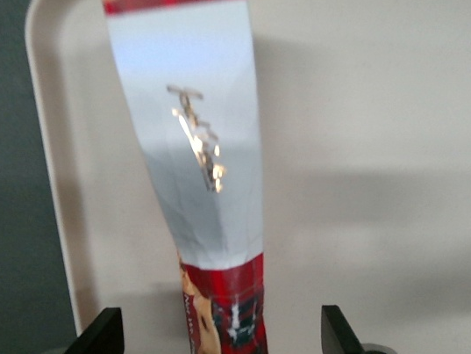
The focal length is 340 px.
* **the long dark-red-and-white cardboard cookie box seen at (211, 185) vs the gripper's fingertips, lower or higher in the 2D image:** Higher.
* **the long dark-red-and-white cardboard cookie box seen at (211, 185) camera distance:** 9 cm.
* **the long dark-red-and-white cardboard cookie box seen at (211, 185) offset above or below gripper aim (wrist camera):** 7 cm up.
